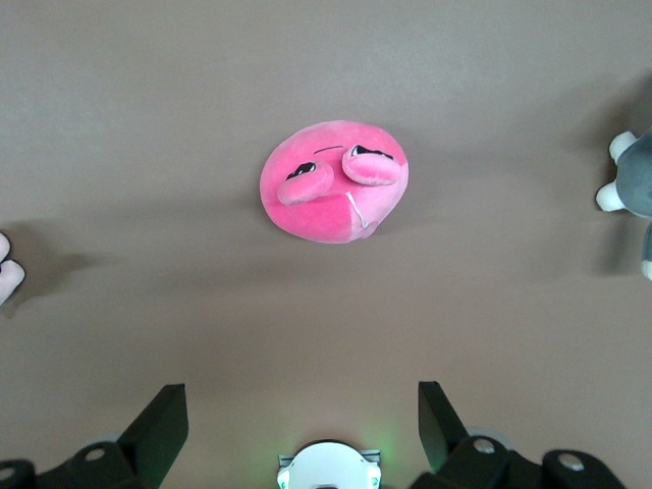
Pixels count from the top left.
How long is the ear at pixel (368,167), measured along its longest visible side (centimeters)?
5.8 cm
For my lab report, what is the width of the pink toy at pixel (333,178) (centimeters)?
18.2 cm
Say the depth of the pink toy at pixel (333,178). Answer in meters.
0.427 m
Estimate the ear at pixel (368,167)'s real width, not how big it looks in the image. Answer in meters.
0.035 m
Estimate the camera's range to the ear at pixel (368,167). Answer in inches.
15.2 in
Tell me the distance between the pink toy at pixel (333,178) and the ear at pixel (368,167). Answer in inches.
2.1 in
